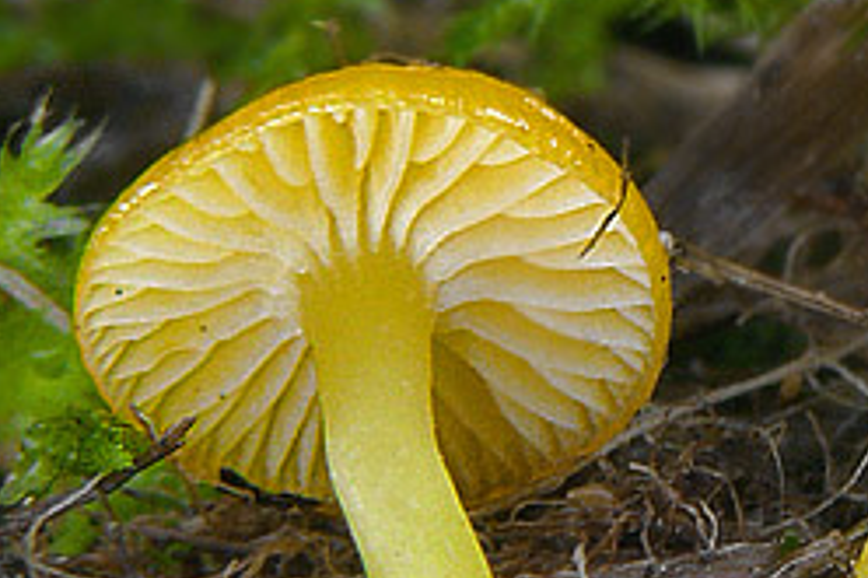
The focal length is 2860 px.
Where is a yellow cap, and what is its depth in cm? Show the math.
Pixel: (414, 204)
Edges: (78, 281), (666, 267)
Size in pixels = sqrt((666 - 78)**2 + (281 - 267)**2) = 588 px
Actual size ~ 1.5 cm
Distance from the camera = focal length * actual size / size in pixels = 2860 * 1.5 / 588 = 7.3 cm
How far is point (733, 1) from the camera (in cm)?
8.9
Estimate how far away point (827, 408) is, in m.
0.079
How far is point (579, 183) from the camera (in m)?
0.070
